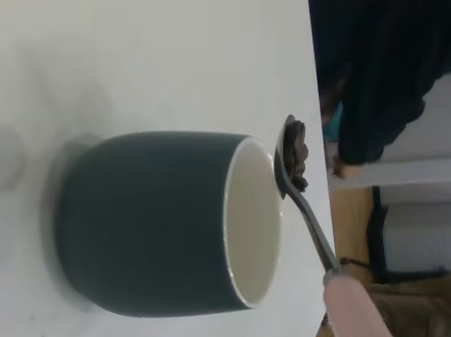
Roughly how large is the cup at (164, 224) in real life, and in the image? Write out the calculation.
Real span ≈ 11.6 cm
Endpoints: (55, 224), (280, 224)
Span in the image = 280 − 55 = 225 px
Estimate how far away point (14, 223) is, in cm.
28.1
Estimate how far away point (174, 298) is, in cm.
27.5
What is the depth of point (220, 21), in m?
0.49
